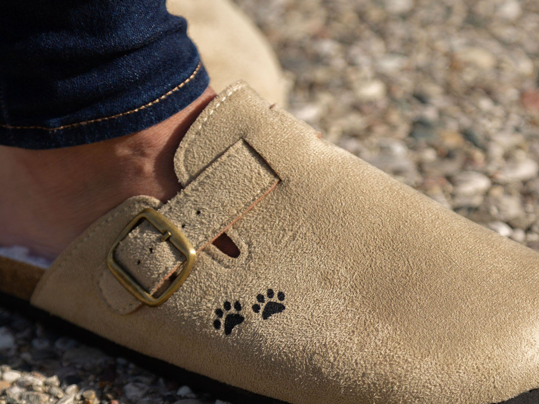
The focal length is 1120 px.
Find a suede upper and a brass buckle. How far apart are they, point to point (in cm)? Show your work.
Suede upper: pixel (323, 280), depth: about 35.0 cm
Brass buckle: pixel (166, 236), depth: about 35.7 cm
Offset across the image: about 5.2 cm
Depth offset = 35.7 - 35.0 = 0.7 cm
Straight-line distance = sqrt(offset across the image^2 + depth offset^2) = sqrt(5.2^2 + 0.7^2) = 5.2 cm
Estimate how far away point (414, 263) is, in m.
0.350
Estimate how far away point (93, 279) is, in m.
0.376
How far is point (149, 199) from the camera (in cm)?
36.3
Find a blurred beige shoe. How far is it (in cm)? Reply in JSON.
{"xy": [222, 32], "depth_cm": 49.2}
